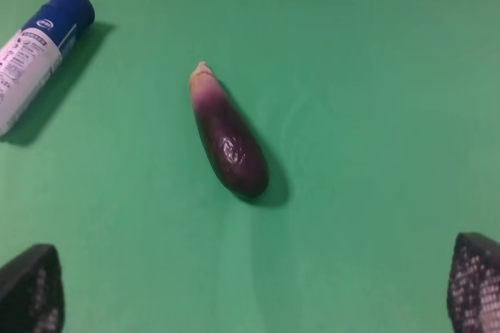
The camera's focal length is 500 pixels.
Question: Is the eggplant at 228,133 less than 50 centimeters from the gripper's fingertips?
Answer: yes

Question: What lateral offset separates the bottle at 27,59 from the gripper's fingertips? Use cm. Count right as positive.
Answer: -19.0

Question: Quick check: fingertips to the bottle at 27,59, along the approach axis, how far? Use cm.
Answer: 35.4

